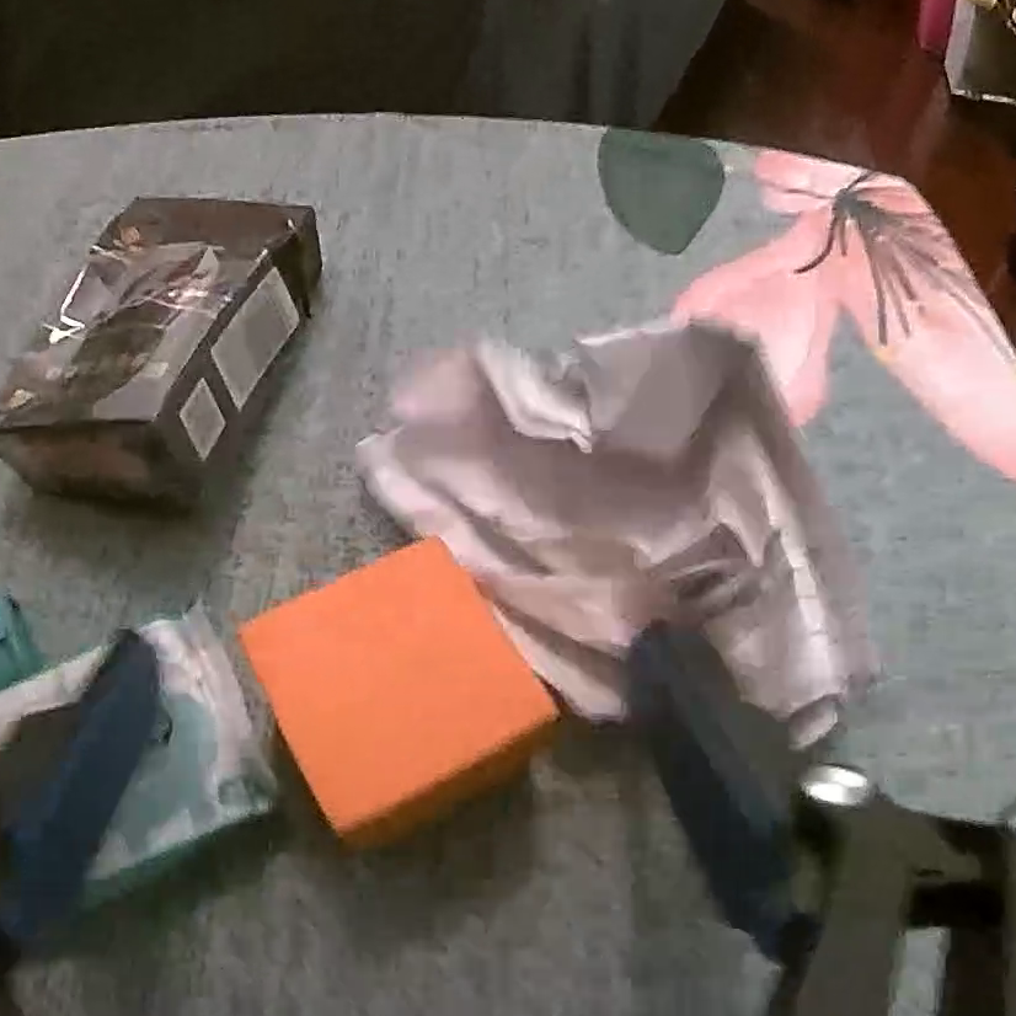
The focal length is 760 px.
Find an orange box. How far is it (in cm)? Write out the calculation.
Pixel: (395, 704)
Opposite edges: (283, 747), (509, 637)
Span in pixels = √((509 - 283)² + (747 - 637)²) = 251 px
True span ≈ 3.5 cm
Distance from the camera = focal length × true span / span in pixels = 760 × 3.5 / 251 = 10.6 cm
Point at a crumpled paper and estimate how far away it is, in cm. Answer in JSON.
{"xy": [640, 468], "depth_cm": 12.5}
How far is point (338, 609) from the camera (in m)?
0.108
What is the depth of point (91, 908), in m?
0.106
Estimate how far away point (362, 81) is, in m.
0.426
